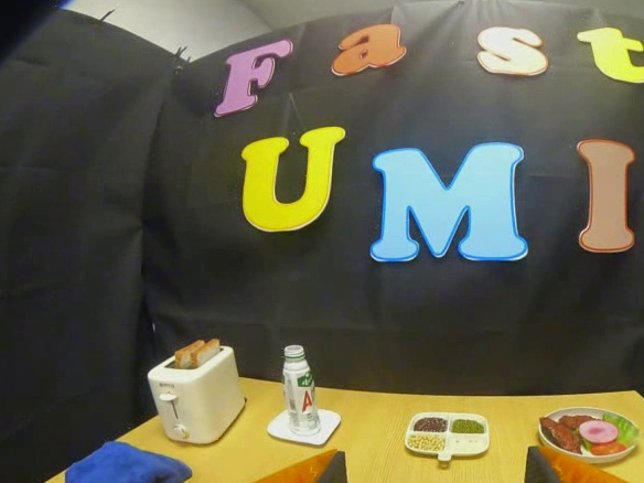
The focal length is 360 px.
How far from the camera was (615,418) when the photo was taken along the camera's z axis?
0.43 meters

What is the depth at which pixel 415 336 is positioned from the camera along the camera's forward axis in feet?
2.60

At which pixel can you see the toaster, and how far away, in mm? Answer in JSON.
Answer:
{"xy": [196, 395], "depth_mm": 594}

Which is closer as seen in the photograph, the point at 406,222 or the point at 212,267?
the point at 406,222

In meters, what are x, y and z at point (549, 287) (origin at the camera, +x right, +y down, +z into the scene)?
(0.497, 0.101, 0.678)

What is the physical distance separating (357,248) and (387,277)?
0.359ft

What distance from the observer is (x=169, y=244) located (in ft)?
3.93

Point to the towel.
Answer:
(126, 478)

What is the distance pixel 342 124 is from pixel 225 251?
1.712 ft

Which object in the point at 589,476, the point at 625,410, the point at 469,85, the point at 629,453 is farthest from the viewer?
the point at 469,85

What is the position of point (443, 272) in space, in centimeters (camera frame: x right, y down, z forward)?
(27.4, 7.8, 78.2)

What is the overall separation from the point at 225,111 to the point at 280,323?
32.45 inches

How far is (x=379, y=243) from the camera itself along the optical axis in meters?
0.85

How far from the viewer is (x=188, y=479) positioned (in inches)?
18.07

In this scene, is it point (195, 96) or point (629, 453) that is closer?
point (629, 453)

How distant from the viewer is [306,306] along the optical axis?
3.023 ft

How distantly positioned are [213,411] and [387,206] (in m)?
0.64

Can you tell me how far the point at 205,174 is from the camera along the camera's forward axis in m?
1.14

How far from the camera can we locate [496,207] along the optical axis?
0.75m
